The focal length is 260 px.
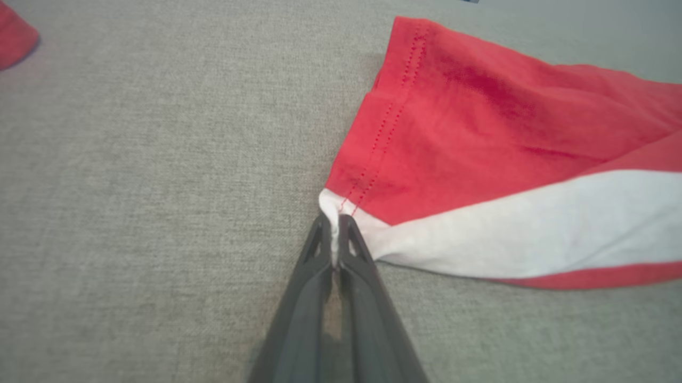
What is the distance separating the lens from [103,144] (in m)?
0.103

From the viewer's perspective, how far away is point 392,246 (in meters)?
0.095

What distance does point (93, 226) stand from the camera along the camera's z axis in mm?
87

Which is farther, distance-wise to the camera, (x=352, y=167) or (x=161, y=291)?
(x=352, y=167)

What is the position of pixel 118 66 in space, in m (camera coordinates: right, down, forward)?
(-0.113, -0.069, 0.125)

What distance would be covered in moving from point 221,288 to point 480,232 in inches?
3.69

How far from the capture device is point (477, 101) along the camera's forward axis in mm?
122

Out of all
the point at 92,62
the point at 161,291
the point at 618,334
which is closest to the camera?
the point at 161,291

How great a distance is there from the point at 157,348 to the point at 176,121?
90 millimetres

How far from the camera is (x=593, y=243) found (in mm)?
98

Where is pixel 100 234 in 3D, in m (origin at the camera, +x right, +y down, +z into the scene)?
(-0.084, 0.011, 0.087)

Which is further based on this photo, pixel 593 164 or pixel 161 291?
pixel 593 164

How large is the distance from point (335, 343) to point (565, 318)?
9.3 cm

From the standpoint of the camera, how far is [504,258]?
97 mm

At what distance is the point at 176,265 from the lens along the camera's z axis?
8.6 cm

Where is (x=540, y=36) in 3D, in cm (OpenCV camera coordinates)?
(18.5, -15.6, 23.5)

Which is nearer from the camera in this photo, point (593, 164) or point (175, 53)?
point (593, 164)

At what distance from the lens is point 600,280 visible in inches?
4.12

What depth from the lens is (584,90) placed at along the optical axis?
0.433ft

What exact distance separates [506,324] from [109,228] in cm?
14.8

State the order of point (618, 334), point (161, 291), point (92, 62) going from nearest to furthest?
point (161, 291) → point (618, 334) → point (92, 62)

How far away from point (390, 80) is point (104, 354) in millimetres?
154

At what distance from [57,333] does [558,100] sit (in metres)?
0.206
